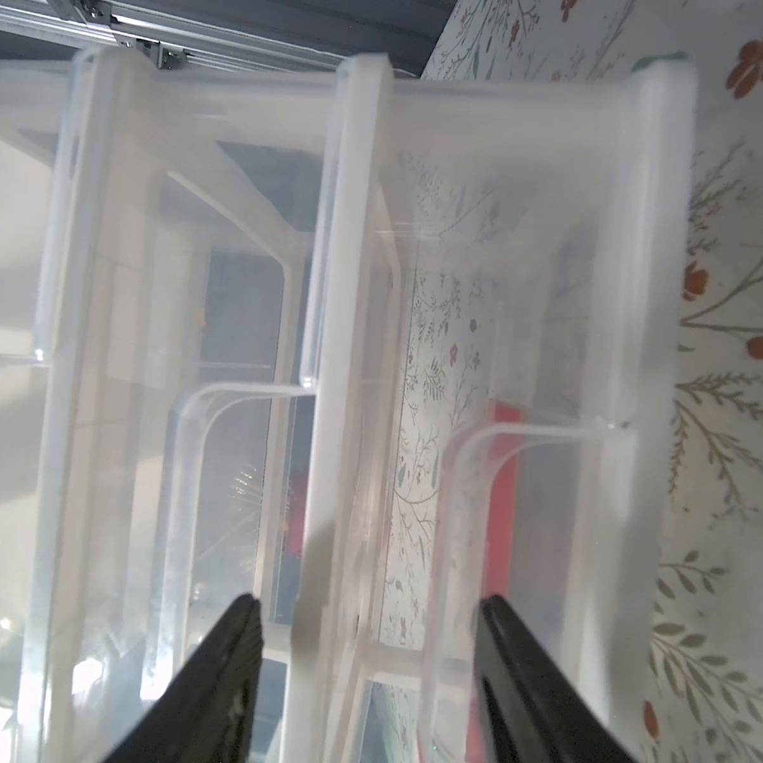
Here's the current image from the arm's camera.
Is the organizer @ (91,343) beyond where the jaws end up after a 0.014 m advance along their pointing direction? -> yep
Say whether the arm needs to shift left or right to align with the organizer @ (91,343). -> left
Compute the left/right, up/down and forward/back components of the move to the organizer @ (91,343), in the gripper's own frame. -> left 0.070 m, up 0.048 m and forward 0.034 m
